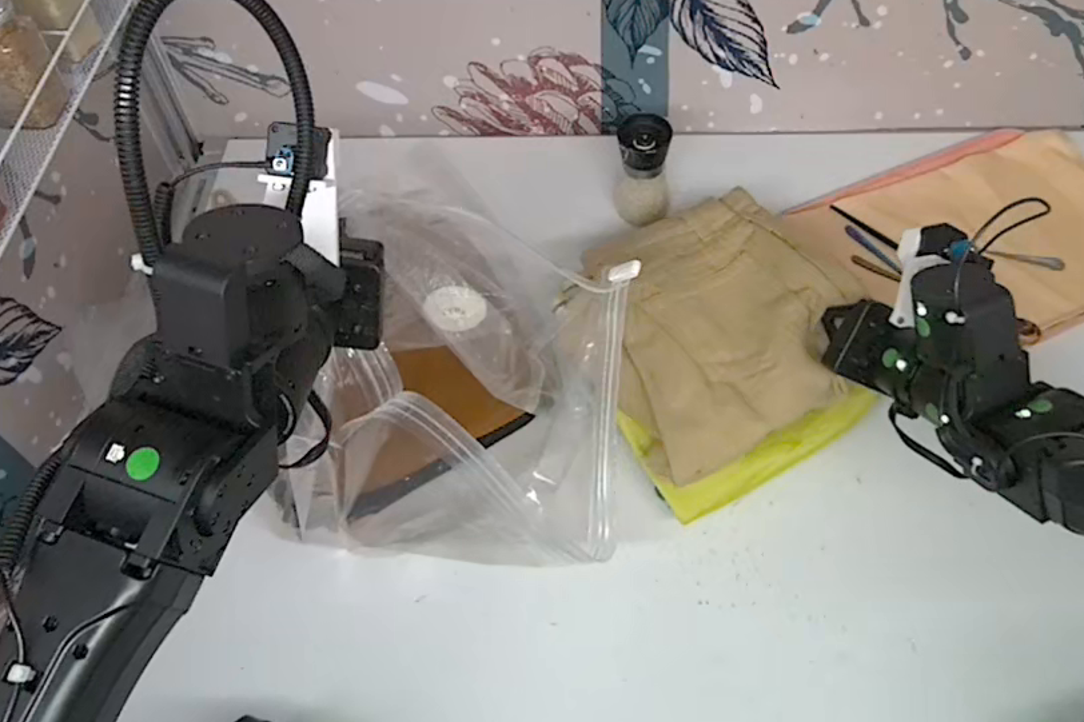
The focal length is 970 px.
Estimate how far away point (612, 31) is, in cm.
118.9
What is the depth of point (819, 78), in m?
1.24
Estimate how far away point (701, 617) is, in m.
0.86
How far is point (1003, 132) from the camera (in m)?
1.23
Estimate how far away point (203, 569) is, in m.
0.46
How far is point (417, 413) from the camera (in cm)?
69.7
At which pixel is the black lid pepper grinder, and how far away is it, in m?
(644, 136), 1.078 m
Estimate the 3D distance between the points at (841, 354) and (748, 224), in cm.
23.2
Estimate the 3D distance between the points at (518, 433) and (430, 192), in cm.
35.3
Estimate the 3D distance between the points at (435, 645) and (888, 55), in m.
0.85
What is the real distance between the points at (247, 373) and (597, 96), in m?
0.83
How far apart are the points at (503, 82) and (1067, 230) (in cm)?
70.1
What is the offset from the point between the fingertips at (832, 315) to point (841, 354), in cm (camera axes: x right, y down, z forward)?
-1.9, 2.0, -11.0
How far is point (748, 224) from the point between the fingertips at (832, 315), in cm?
13.9
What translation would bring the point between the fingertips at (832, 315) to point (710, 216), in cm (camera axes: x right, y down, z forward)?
-9.6, -9.0, 12.6
